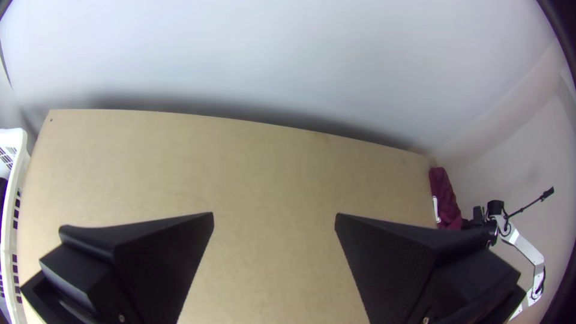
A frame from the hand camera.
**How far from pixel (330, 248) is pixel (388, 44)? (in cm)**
43.9 centimeters

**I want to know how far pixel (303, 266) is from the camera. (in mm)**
It's 295 millimeters away.

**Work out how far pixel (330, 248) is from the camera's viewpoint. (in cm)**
It's about 32.6 centimeters away.

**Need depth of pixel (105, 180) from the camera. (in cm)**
The camera is 23.7 centimeters from pixel (105, 180).

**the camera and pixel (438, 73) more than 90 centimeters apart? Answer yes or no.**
No

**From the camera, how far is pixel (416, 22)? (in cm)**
Somewhere near 28.1 centimeters.

